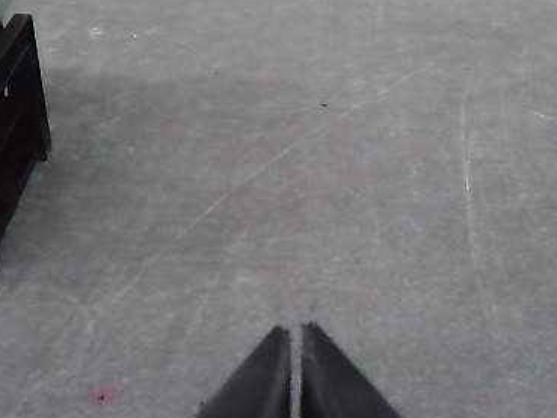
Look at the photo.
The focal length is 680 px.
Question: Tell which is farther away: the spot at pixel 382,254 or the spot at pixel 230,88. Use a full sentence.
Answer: Of the spot at pixel 382,254 and the spot at pixel 230,88, the more distant from the viewpoint is the spot at pixel 230,88.

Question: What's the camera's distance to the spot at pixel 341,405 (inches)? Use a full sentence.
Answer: The camera is separated from the spot at pixel 341,405 by 3.6in.

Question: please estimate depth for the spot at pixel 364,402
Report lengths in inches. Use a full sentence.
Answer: From where the picture was taken, the spot at pixel 364,402 is about 3.6in away.

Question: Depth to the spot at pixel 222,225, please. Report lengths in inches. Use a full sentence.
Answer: From where the picture was taken, the spot at pixel 222,225 is about 13.4in away.

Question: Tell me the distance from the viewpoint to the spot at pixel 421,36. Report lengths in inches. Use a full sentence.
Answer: In camera coordinates, the spot at pixel 421,36 has a depth of 22.5in.

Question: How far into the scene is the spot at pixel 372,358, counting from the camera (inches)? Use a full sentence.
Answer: The spot at pixel 372,358 has a depth from the camera of 10.9in.

